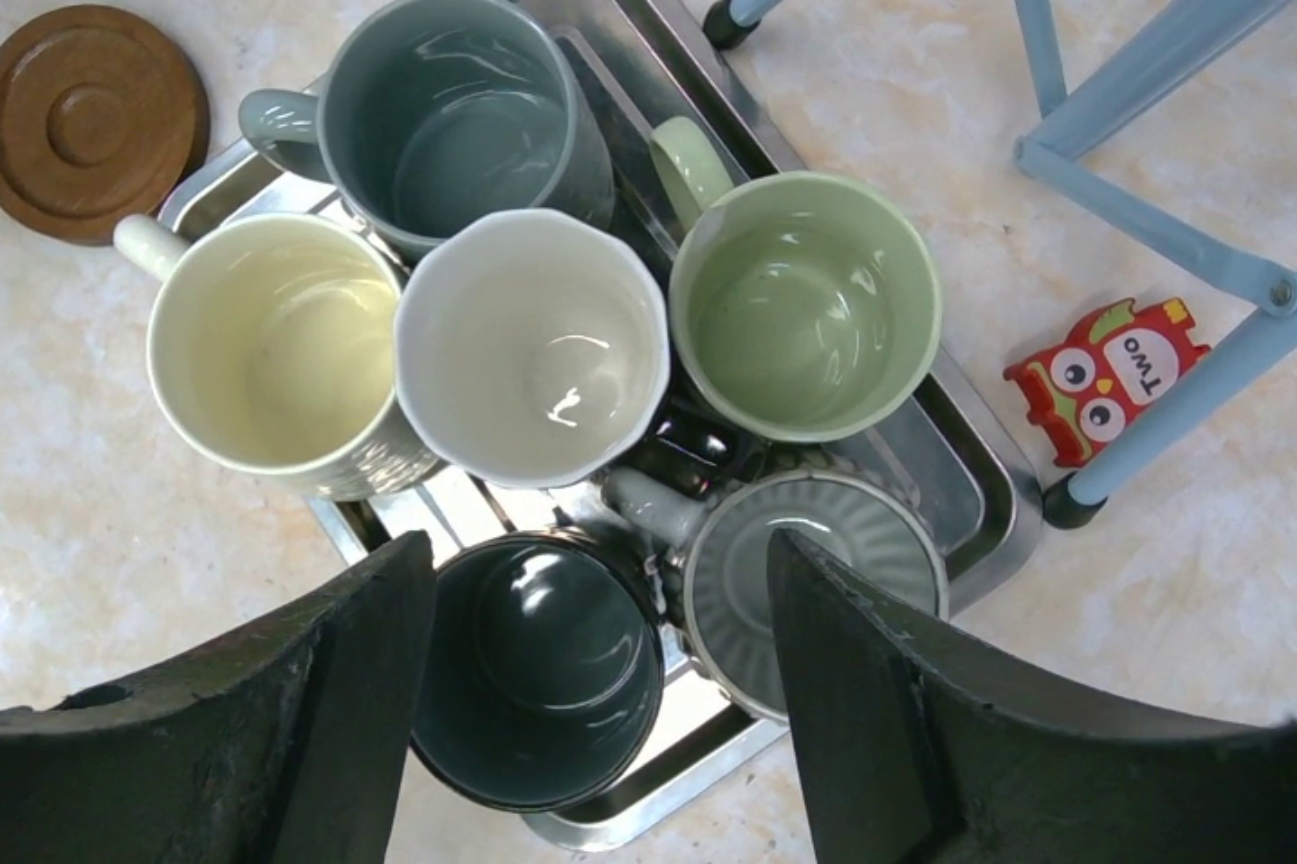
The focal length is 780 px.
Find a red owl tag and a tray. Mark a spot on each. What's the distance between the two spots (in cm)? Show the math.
Red owl tag: pixel (1090, 379), depth ≈ 31.0 cm
Tray: pixel (942, 451), depth ≈ 33.0 cm
Difference across the image ≈ 5.9 cm
Depth difference = 33.0 - 31.0 = 2.0 cm
Distance = √(difference across the image² + depth difference²) = √(5.9² + 2.0²) = 6.2 cm
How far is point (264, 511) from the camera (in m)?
0.35
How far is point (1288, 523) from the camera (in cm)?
32.1
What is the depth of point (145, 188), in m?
0.35
